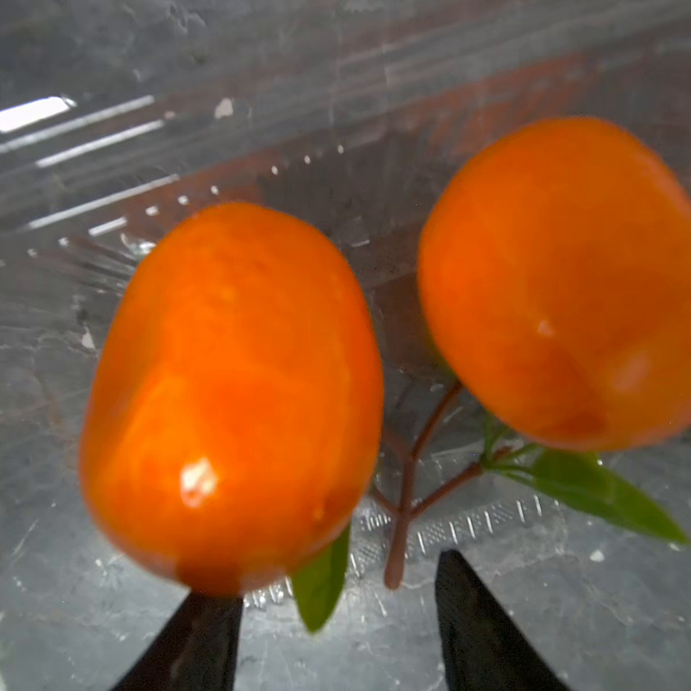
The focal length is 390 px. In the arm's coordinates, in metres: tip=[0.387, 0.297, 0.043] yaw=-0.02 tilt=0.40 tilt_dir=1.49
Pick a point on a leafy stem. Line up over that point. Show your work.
Leafy stem: pixel (398, 545)
Spot straight below the gripper: (345, 510)
Offset right in the image: about 0.017 m
Offset up in the image: about -0.012 m
Image right, in the arm's axes = (cos(yaw), sin(yaw)) = (cos(-0.02), sin(-0.02)) = (1.000, -0.020)
Image up, in the arm's axes = (-sin(yaw), cos(yaw)) = (0.020, 1.000)
Move = offset right * image right + offset up * image up = 0.017 * (1.000, -0.020) + (-0.012) * (0.020, 1.000) = (0.017, -0.012) m
New position = tip + move = (0.387, 0.297) + (0.017, -0.012) = (0.404, 0.285) m
Distance to move = sqrt(0.017^2 + (-0.012)^2) = 0.021 m
Lined up already (within 0.02 m)? 0.021 >= 0.02, so no
